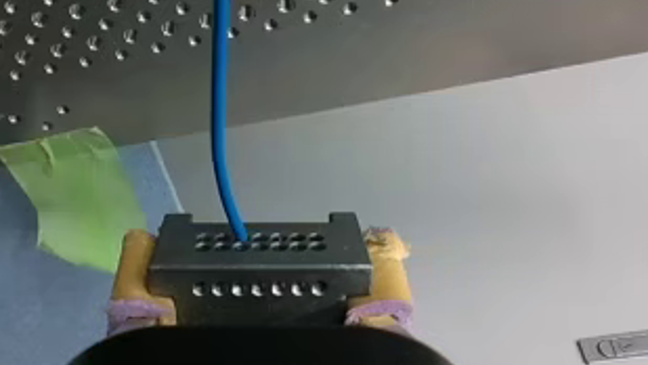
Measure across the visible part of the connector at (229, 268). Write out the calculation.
True size ≈ 4.0 cm
Edges: (147, 270), (369, 267)
Size in pixels = √((369 − 147)² + (270 − 267)²) = 222 px
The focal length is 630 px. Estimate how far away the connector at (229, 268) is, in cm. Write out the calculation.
Distance = focal length × true size ÷ size in pixels = 630 × 4.0 ÷ 222 = 11.4 cm
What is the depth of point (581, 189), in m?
0.453
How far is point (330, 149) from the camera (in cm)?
41.1
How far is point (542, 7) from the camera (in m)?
0.315
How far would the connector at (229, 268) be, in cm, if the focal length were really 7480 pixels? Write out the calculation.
Distance = focal length × true size ÷ size in pixels = 7480 × 4.0 ÷ 222 = 134.8 cm
